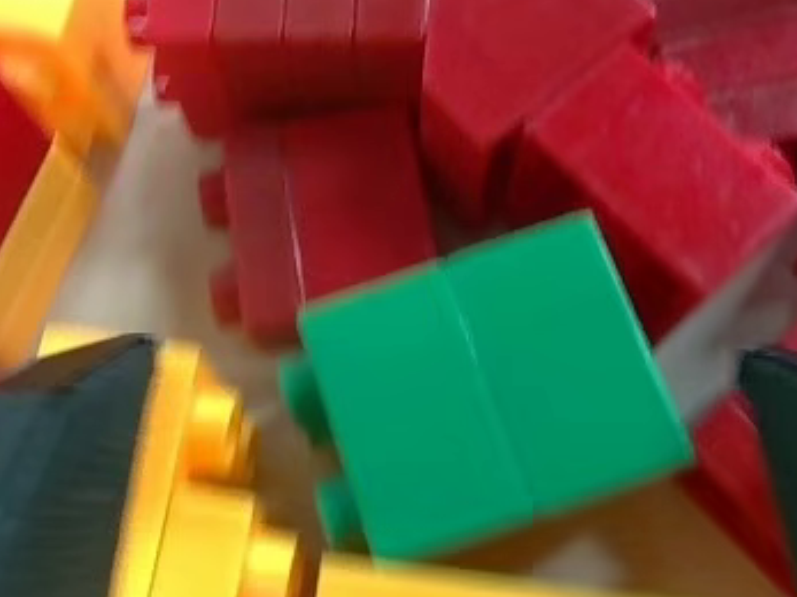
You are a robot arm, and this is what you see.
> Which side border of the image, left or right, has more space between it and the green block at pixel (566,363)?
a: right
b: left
b
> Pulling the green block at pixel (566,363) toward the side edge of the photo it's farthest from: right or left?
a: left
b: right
a
